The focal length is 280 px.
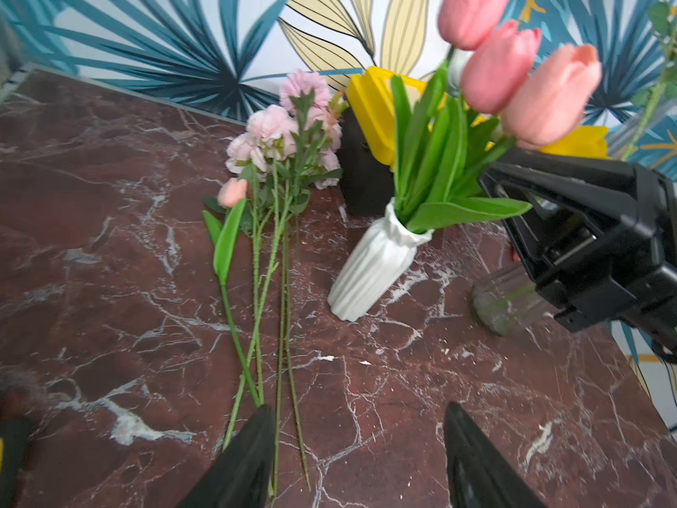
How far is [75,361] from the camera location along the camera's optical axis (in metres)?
0.286

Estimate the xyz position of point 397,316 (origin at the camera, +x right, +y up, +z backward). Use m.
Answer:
(0.093, -0.091, -0.438)

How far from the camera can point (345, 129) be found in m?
0.475

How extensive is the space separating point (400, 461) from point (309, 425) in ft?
0.386

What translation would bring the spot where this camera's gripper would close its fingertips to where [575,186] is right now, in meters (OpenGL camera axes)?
(0.127, 0.086, -0.055)

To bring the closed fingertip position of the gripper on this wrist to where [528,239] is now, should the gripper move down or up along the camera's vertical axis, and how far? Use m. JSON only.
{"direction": "up", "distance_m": 0.059}

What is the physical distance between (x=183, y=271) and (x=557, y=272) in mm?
381

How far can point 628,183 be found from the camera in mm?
160

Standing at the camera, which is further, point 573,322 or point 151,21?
point 151,21

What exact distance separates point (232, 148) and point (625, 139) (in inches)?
36.01

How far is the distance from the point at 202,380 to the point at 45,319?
155mm

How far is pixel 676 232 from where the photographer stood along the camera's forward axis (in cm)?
13.7

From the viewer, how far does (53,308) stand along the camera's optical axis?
0.990ft

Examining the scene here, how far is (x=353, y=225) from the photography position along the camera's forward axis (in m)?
0.511

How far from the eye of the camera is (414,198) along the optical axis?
0.838 feet

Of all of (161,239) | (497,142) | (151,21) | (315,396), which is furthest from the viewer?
(151,21)

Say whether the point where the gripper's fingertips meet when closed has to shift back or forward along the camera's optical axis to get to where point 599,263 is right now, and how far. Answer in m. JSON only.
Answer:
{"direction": "forward", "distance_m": 0.056}

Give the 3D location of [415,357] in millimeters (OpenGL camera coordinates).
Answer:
(114, -142, -410)

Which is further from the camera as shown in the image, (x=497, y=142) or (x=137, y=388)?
(x=137, y=388)

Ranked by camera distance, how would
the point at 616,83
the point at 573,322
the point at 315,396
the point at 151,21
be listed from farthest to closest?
the point at 616,83
the point at 151,21
the point at 315,396
the point at 573,322

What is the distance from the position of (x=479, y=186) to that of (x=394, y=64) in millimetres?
425

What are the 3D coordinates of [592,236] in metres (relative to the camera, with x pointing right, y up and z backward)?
(0.144, 0.009, -0.150)

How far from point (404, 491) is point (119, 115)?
2.034ft

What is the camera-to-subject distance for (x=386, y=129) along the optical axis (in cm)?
39.4

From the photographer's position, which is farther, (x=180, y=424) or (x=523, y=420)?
(x=523, y=420)

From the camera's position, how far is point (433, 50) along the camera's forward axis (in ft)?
1.669

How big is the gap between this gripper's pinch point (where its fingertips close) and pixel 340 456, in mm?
270
